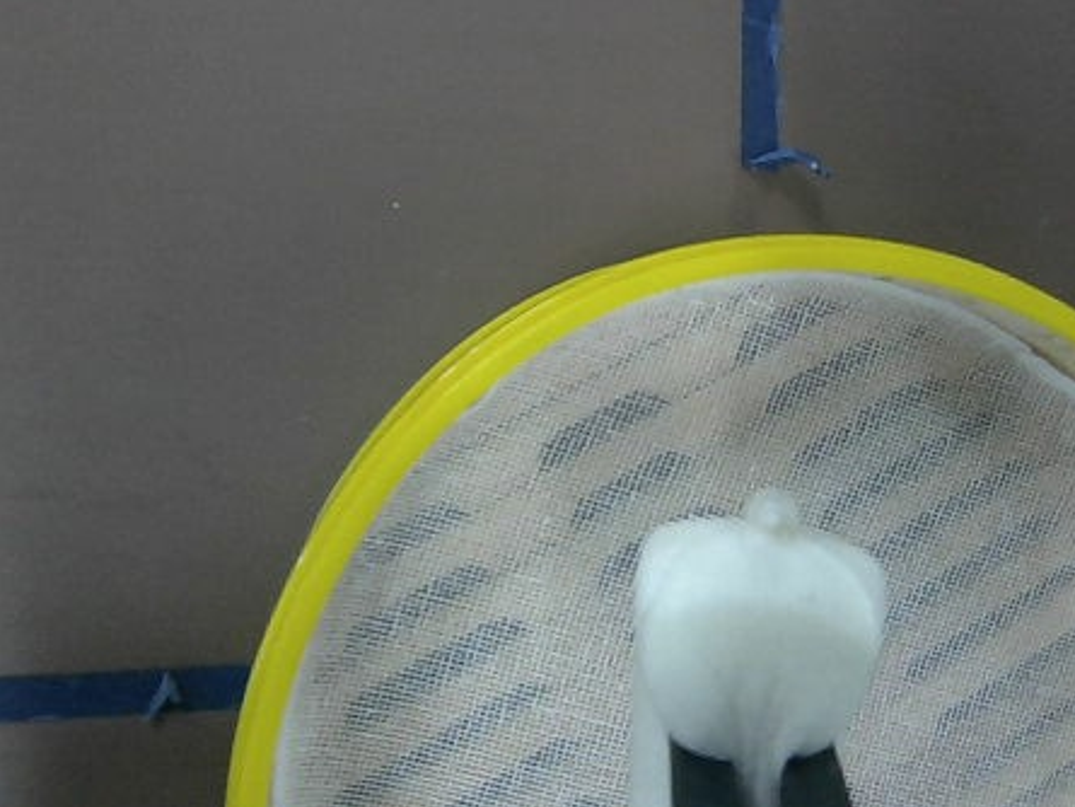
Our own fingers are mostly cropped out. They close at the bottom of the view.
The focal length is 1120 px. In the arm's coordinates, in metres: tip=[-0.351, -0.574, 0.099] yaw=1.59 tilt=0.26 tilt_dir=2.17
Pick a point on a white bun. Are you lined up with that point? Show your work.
White bun: at (752, 624)
Spot straight below the gripper: (634, 658)
Offset right in the picture: about 0.002 m
Offset up in the picture: about 0.023 m
Picture right, in the arm's axes = (cos(yaw), sin(yaw)) = (cos(1.59), sin(1.59)) = (-0.019, 1.000)
Picture up, in the arm's axes = (-sin(yaw), cos(yaw)) = (-1.000, -0.019)
Move = offset right * picture right + offset up * picture up = 0.002 * (-0.019, 1.000) + 0.023 * (-1.000, -0.019) = (-0.023, 0.002) m
Goal = tip + move = (-0.351, -0.574) + (-0.023, 0.002) = (-0.374, -0.572) m
Length of the move = sqrt((-0.023)^2 + 0.002^2) = 0.023 m
Lined up (within 0.02 m)? 0.023 >= 0.02, so no
